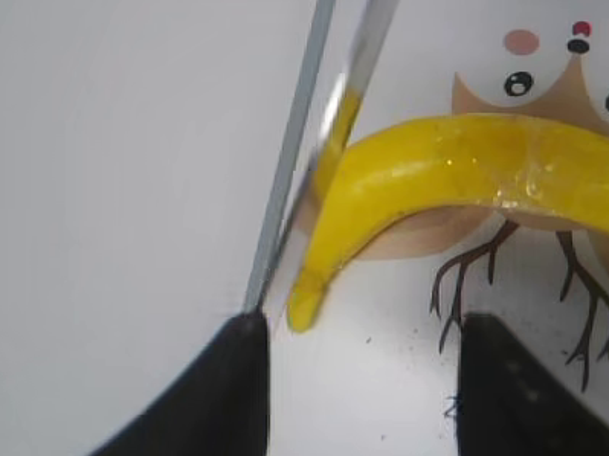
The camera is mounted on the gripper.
Looking at the gripper, is the banana seen at (536, 165) off to its left or its right? The banana seen at (536, 165)? right.
Along the gripper's pointing direction, would the banana seen at (536, 165) lie beyond a 0.097 metres advance? yes
Is the thin blade seen at (350, 87) at a distance of less than 0.086 metres from the tips of the gripper fingers? no
